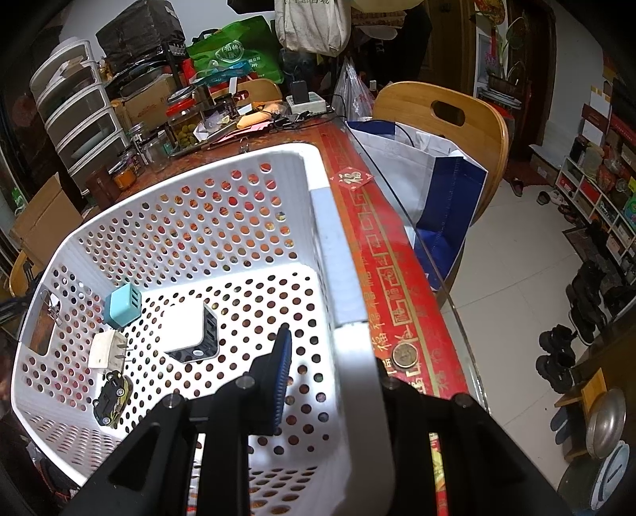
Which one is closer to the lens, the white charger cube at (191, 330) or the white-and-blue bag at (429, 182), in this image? Going with the white charger cube.
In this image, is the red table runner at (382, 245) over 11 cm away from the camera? Yes.
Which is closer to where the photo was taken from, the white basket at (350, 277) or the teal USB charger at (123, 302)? The white basket.
